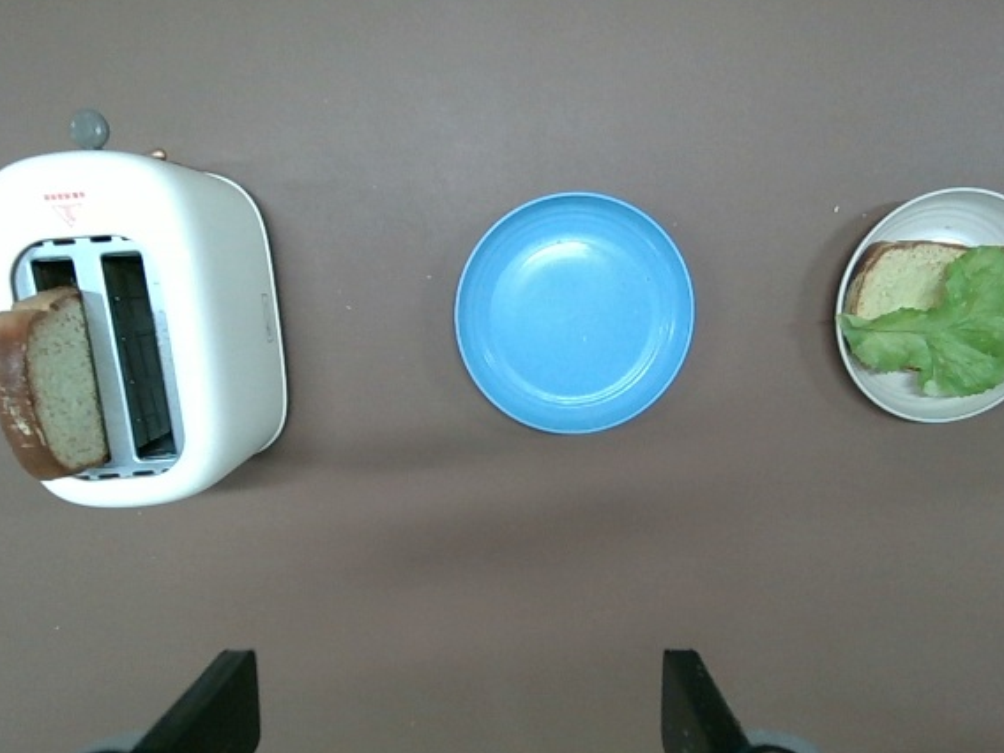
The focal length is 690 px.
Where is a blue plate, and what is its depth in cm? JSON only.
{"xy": [577, 308], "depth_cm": 58.2}
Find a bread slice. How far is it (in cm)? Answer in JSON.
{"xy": [38, 349], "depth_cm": 37.0}
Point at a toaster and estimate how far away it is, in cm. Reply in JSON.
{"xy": [159, 243], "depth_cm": 41.1}
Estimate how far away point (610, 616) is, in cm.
64.5
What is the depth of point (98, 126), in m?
0.44
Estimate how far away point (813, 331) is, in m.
0.60
